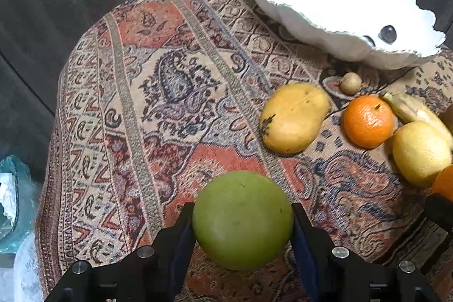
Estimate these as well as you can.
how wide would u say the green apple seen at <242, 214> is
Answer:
It measures about 4.3 cm.
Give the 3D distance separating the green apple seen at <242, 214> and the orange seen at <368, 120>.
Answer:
My estimate is 14.2 cm.
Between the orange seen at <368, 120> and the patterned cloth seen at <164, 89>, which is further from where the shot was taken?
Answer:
The more distant is the patterned cloth.
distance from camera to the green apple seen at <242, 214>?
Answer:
Looks like 8.9 cm.
